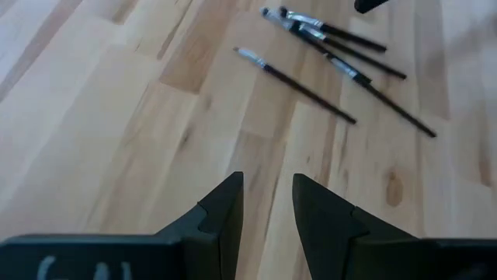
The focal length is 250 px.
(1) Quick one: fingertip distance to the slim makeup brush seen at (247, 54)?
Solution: 18 cm
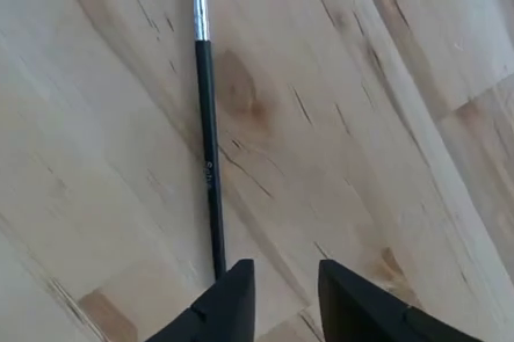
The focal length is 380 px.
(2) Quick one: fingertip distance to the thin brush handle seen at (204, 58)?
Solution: 9 cm
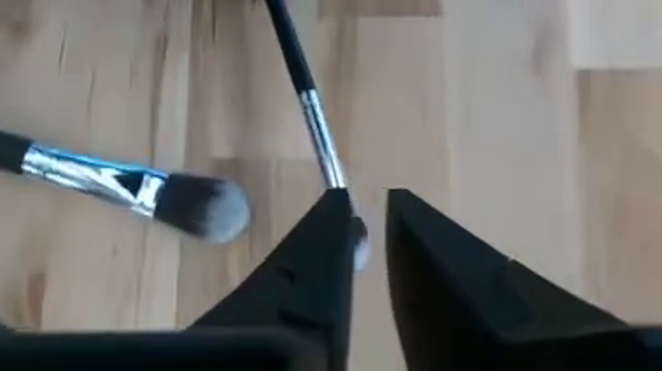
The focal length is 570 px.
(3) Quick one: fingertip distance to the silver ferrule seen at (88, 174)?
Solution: 11 cm
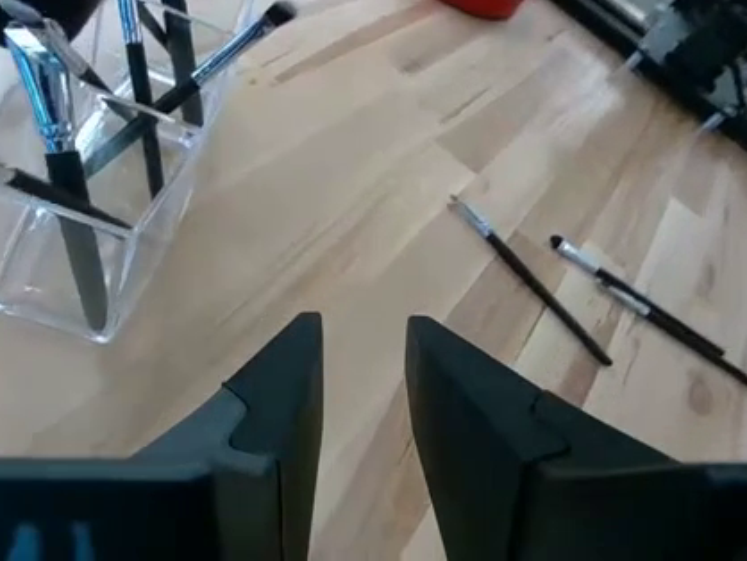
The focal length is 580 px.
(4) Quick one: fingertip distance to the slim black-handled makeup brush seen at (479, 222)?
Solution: 28 cm
